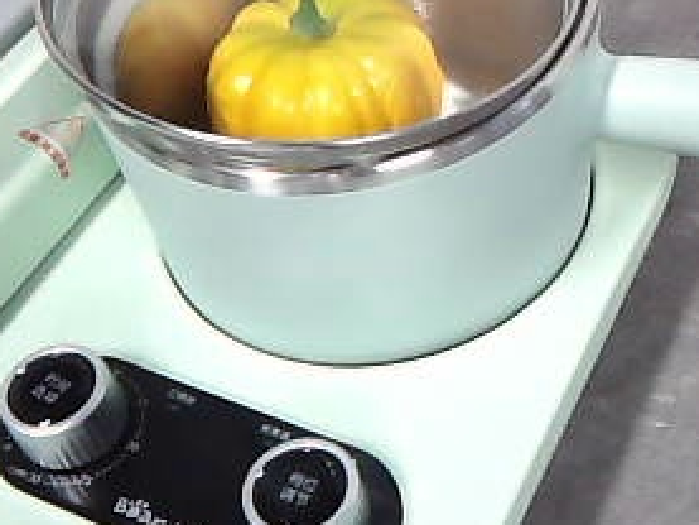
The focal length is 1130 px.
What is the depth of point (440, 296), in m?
0.34
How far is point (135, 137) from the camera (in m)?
0.30
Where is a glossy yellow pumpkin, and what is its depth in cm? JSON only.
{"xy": [326, 59], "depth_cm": 36.9}
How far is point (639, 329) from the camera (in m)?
0.42
